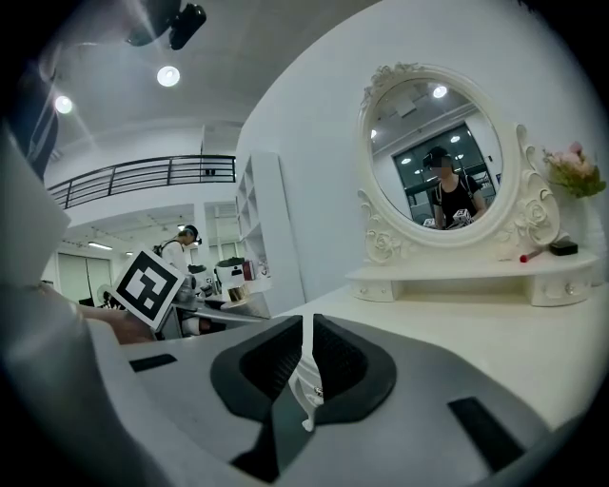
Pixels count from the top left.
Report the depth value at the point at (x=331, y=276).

about 33.1 inches

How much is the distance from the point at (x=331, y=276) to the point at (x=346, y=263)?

about 5.9 inches

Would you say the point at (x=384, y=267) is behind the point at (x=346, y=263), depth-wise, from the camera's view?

nope

